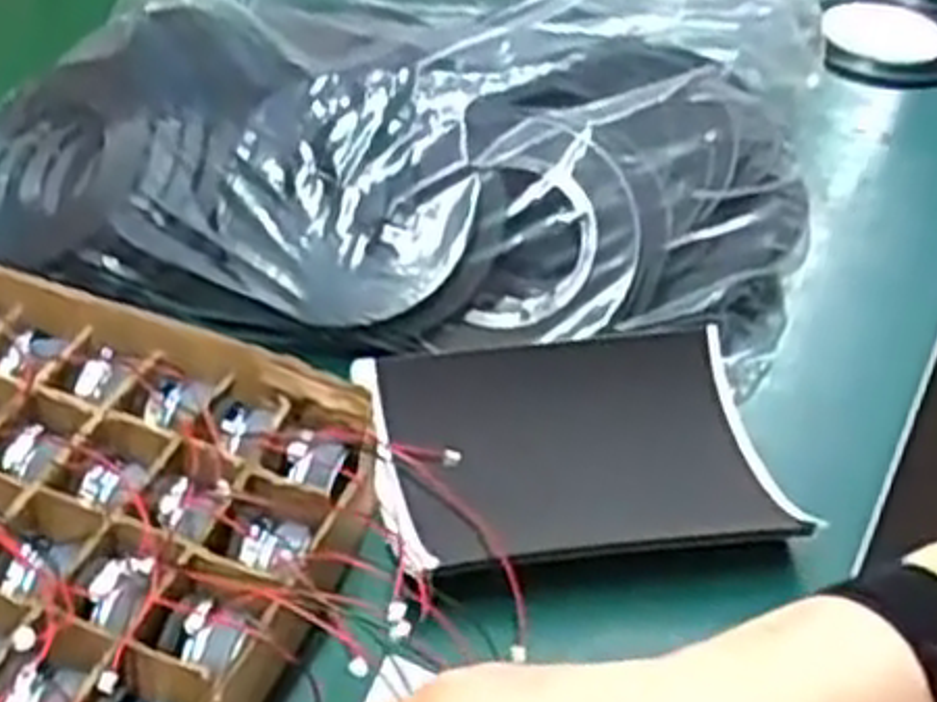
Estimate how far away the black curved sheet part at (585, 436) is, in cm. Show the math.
Edge pixels: (398, 560), (819, 521)
Physical span ≈ 14.8 cm
Apparent span = sqrt((819 - 398)^2 + (560 - 521)^2) = 423 px
Focal length ≈ 1380 px
Depth = focal length * physical span / apparent span = 1380 * 14.8 / 423 = 48.3 cm
